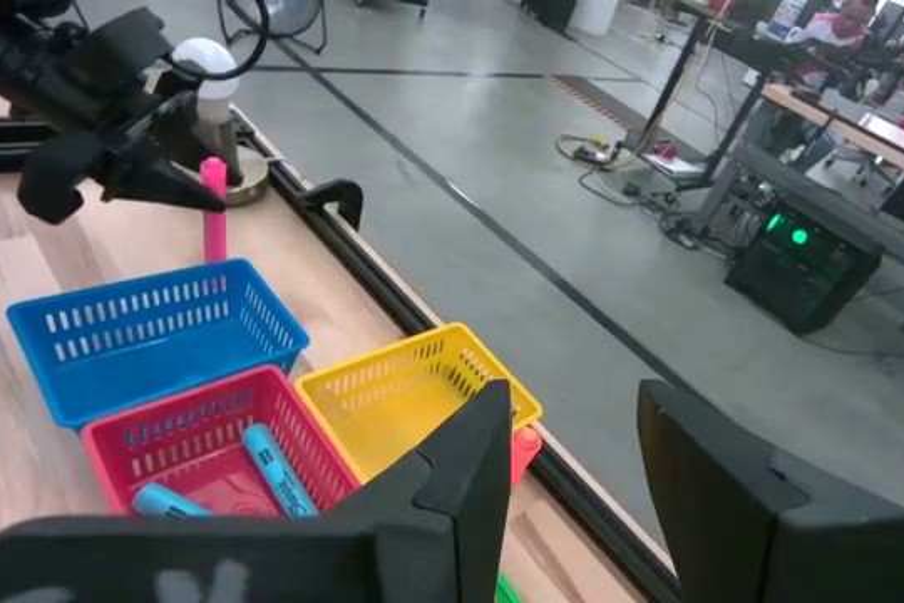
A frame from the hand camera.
Of the blue bin at (128, 340) and the blue marker at (280, 476), which would the gripper's fingertips have to travel farther to reach?
the blue bin
Quick one: in the image, is the pink marker at (213, 168) down or up from the blue bin at (128, 340)?
up
Is the pink marker at (213, 168) offset to the left relative to the end effector? (Y/N)
Y
Does forward motion of 800 mm put the gripper's fingertips on the near side of the point level with the pink marker at (213, 168)? (Y/N)
N
